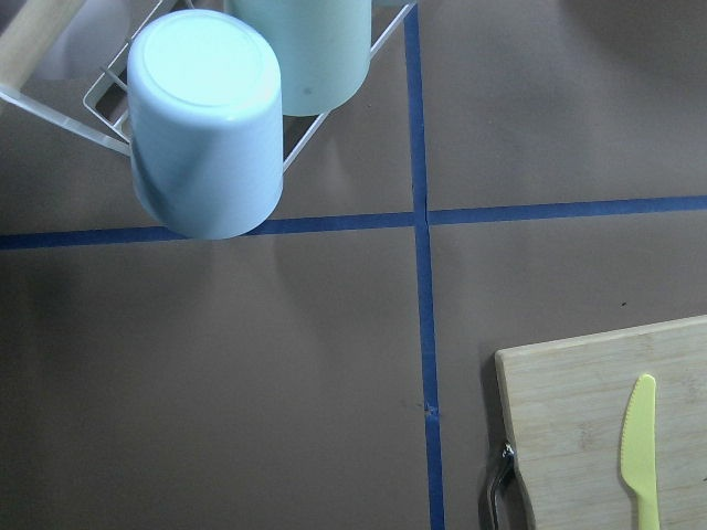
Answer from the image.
**Along the viewing direction, how far away is the spot at (337, 179) in cm?**
35.1

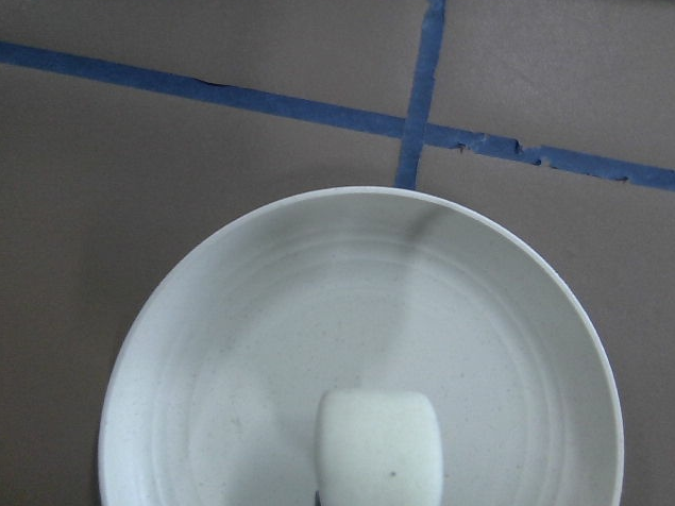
**Along the viewing direction, how far away is the spot at (303, 99) in cm?**
22.8

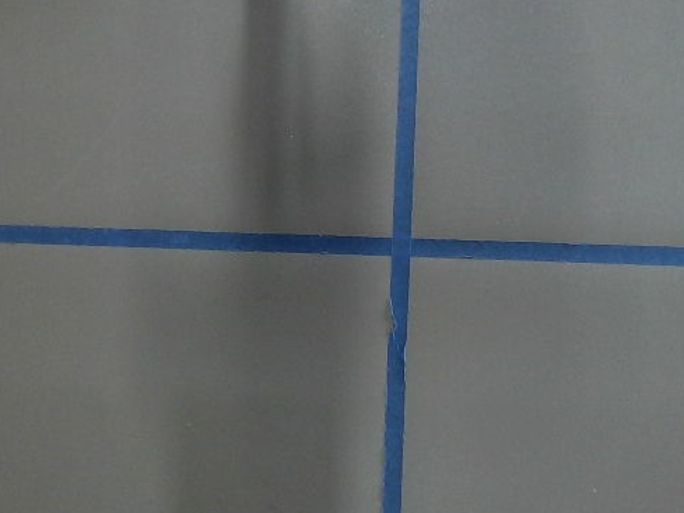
**Along the viewing direction, how far away is the spot at (223, 139) in cm?**
35.7

